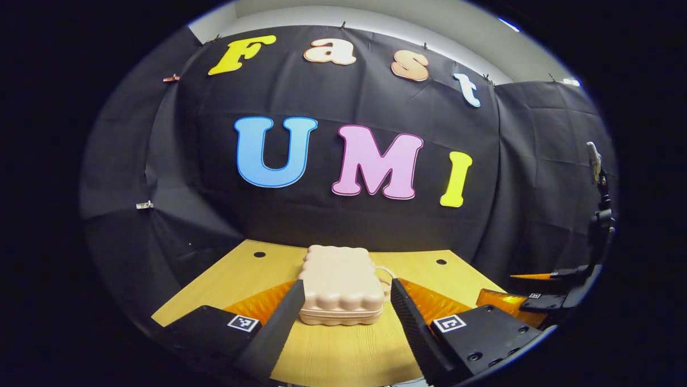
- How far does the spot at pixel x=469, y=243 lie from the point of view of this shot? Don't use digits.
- eighty-three centimetres
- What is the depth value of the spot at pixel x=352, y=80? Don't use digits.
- sixty-one centimetres
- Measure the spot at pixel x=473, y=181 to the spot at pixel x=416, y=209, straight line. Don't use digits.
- thirty-six centimetres
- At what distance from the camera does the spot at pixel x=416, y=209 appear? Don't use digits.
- seventy-five centimetres
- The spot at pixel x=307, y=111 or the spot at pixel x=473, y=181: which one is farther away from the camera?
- the spot at pixel x=473, y=181
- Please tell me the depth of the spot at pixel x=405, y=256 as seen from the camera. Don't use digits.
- seventy-eight centimetres
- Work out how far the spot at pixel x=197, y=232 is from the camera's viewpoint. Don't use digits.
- sixty-one centimetres
